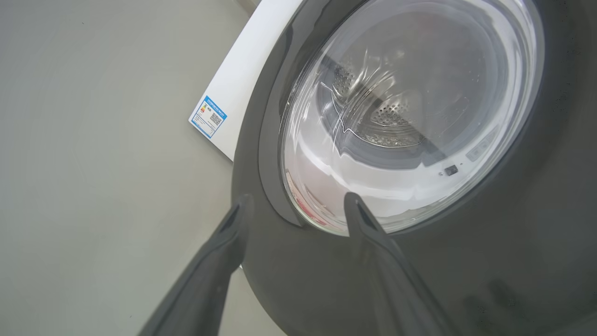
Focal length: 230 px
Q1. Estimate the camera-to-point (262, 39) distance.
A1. It's 423mm away.

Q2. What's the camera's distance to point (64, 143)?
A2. About 429mm from the camera.

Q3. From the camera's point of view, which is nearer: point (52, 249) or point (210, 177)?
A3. It looks like point (52, 249) is nearer.

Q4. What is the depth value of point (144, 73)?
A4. That's 637mm.

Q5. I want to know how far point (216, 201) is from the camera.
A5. Looks like 594mm.

